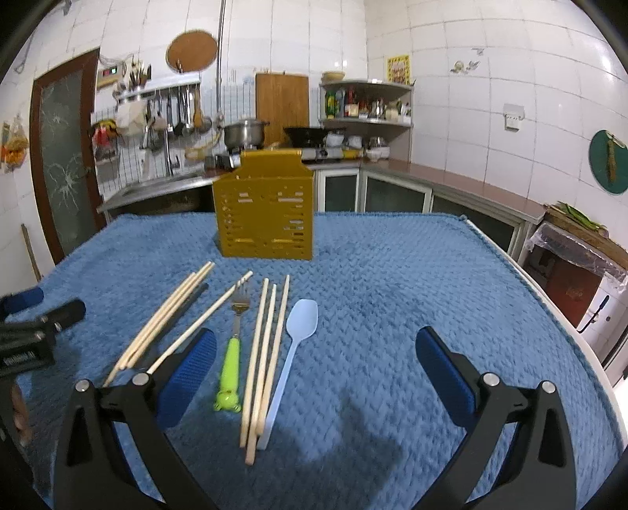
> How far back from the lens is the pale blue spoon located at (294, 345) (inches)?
approx. 9.1 inches
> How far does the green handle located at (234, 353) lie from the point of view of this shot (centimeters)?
approx. 21.3 centimeters
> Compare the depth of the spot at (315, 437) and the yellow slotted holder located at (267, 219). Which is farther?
the yellow slotted holder located at (267, 219)
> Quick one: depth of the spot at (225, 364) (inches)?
approx. 7.9 inches
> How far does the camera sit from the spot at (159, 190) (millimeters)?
approx. 933 millimeters
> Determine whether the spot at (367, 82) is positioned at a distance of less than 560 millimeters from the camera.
no
